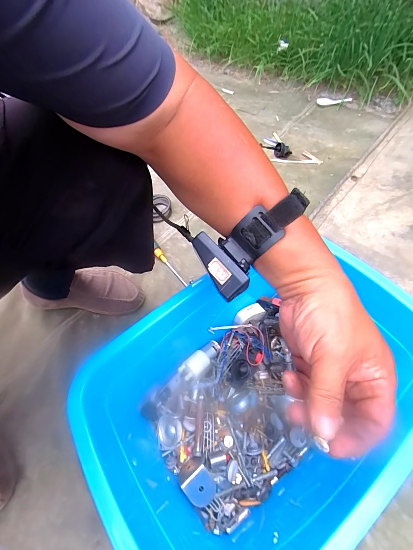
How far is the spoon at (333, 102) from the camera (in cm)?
98.3
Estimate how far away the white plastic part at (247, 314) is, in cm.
47.3
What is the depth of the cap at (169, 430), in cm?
42.6
